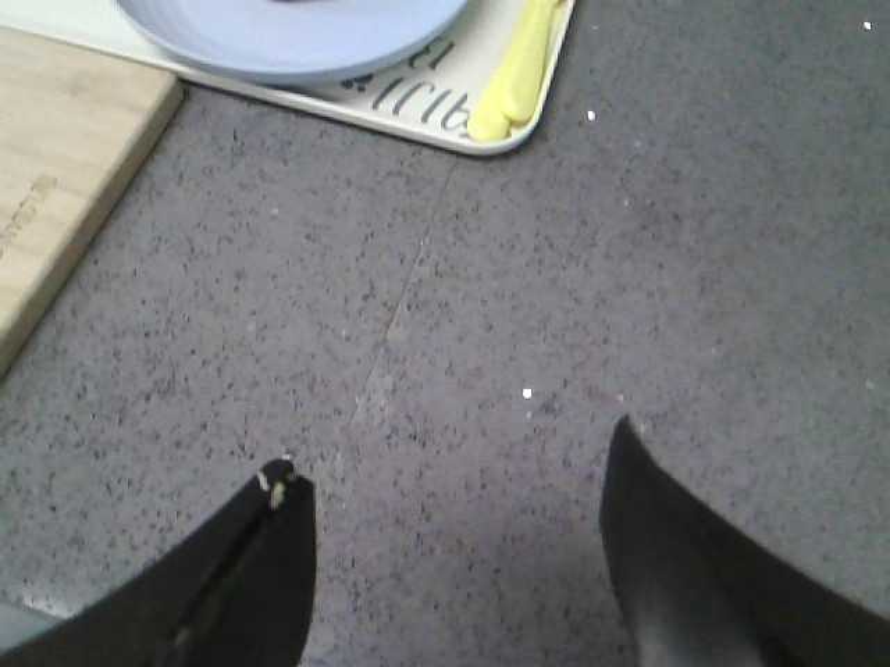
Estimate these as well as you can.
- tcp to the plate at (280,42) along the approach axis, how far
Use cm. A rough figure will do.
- About 34 centimetres.
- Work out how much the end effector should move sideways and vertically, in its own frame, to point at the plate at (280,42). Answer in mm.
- Left: 100 millimetres, up: 80 millimetres.
